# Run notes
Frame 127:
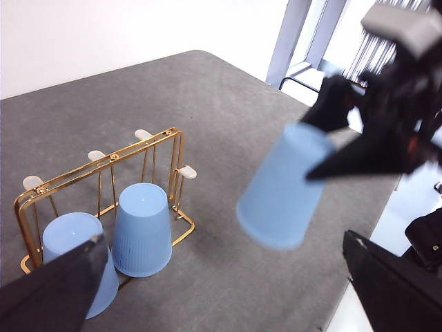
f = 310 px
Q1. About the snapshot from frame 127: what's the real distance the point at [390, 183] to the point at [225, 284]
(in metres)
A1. Approximately 0.526 meters.

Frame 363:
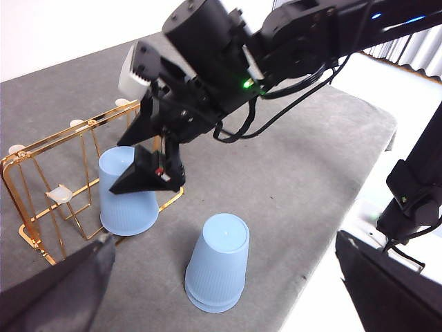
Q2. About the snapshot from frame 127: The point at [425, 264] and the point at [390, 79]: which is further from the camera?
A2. The point at [425, 264].

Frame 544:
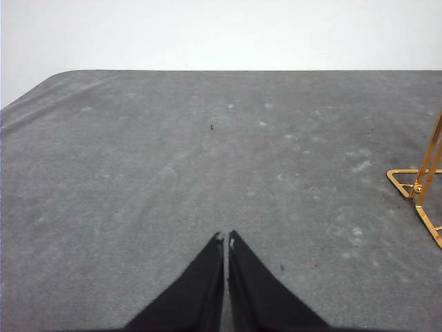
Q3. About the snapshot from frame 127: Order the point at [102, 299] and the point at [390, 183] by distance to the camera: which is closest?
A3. The point at [102, 299].

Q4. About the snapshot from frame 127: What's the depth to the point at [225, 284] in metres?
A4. Approximately 0.484 meters.

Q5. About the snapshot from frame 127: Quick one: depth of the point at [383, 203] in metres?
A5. Approximately 0.721 meters.

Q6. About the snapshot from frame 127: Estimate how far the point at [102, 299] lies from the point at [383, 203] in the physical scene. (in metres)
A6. Approximately 0.618 meters.

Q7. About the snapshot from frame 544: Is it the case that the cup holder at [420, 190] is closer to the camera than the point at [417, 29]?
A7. Yes.

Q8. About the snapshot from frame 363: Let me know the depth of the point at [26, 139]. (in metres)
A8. Approximately 0.614 meters.

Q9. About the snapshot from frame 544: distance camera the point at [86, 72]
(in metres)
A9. Approximately 0.702 meters.

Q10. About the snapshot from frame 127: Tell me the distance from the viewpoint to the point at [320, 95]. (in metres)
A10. Approximately 0.337 meters.

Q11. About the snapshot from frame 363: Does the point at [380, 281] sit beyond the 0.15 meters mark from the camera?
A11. No.

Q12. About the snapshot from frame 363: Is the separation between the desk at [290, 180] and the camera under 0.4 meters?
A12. No.

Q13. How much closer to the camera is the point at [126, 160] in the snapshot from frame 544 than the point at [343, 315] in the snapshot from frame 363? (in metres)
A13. 0.063 meters.

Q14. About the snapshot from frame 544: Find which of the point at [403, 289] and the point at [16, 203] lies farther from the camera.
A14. The point at [16, 203].

